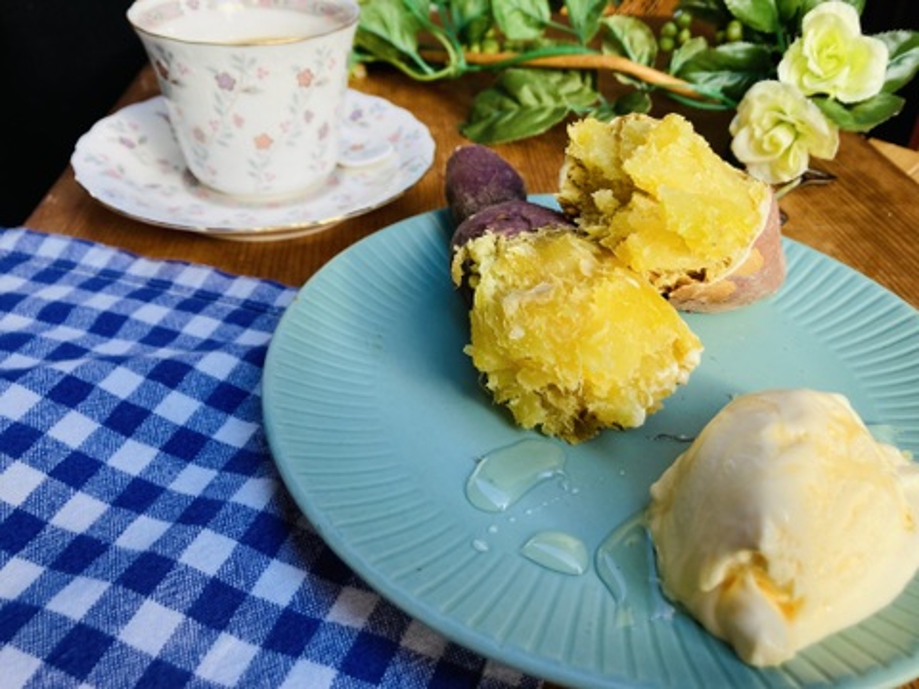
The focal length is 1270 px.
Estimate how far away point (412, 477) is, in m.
0.35
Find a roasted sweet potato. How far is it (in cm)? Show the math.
Pixel: (672, 211)
Edge pixels: (569, 134), (780, 286)
Apparent span = sqrt((780 - 569)^2 + (286 - 134)^2) = 260 px
Real span: about 8.0 cm
Distance from the camera = focal length * real span / apparent span = 1270 * 8.0 / 260 = 39.1 cm
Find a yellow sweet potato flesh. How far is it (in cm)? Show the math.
Pixel: (571, 333)
Edge pixels: (456, 255), (665, 397)
Apparent span = sqrt((665 - 456)^2 + (397 - 255)^2) = 253 px
Real span: about 7.2 cm
Distance from the camera = focal length * real span / apparent span = 1270 * 7.2 / 253 = 36.1 cm
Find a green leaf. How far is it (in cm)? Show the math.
Pixel: (527, 104)
Edge pixels: (462, 127), (590, 83)
Apparent span = sqrt((590 - 462)^2 + (127 - 83)^2) = 135 px
Real span: about 5.9 cm
Distance from the camera = focal length * real span / apparent span = 1270 * 5.9 / 135 = 55.5 cm
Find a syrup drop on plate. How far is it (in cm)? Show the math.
Pixel: (512, 473)
Edge pixels: (468, 496), (560, 448)
Apparent span = sqrt((560 - 468)^2 + (496 - 448)^2) = 104 px
Real span: about 2.9 cm
Distance from the camera = focal length * real span / apparent span = 1270 * 2.9 / 104 = 35.4 cm
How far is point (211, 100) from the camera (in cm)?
44.7
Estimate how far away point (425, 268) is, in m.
0.43
